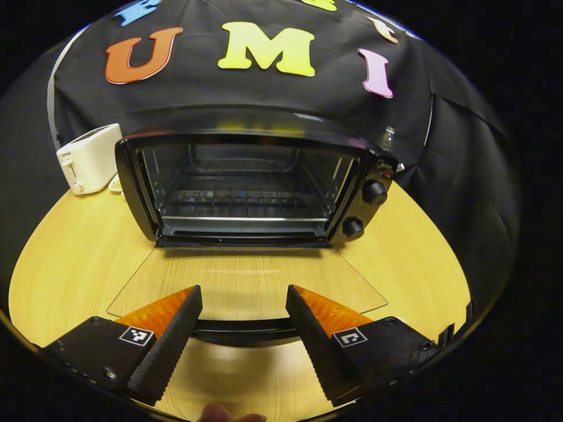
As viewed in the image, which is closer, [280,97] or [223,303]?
[223,303]

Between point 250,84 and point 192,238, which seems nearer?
point 192,238

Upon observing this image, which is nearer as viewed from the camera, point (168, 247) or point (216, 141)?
point (216, 141)

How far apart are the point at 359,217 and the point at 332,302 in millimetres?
158

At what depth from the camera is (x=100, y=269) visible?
0.16 metres

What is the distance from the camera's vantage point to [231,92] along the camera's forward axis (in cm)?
47.0

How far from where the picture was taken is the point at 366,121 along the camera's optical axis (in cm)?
62.0

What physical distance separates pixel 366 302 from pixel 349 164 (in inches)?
8.25

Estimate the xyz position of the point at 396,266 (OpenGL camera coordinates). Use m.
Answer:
(0.209, -0.108, -0.275)

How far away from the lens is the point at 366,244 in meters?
0.31

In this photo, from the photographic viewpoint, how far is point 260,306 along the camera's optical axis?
0.648ft

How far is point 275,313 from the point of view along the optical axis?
0.633 feet

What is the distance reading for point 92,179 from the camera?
0.26 m

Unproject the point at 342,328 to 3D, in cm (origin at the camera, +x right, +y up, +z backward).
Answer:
(3.9, -7.5, -8.4)

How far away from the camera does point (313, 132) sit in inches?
7.26

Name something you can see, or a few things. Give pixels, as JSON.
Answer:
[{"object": "desk", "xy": [75, 258]}, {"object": "electric oven", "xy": [251, 181]}, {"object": "dark handle", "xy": [245, 331]}]

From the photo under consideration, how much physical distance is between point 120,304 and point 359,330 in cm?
25.9

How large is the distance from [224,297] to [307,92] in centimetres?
68.8
